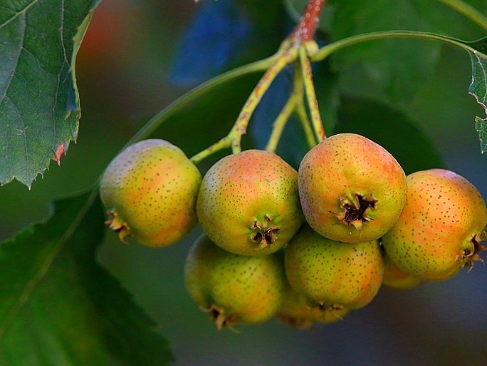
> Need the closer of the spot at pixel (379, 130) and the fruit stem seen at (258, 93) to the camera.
the fruit stem seen at (258, 93)
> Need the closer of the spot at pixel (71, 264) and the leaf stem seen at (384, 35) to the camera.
the leaf stem seen at (384, 35)
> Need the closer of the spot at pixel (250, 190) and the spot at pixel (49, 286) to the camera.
the spot at pixel (250, 190)
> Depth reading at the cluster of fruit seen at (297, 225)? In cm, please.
approx. 15.1 cm
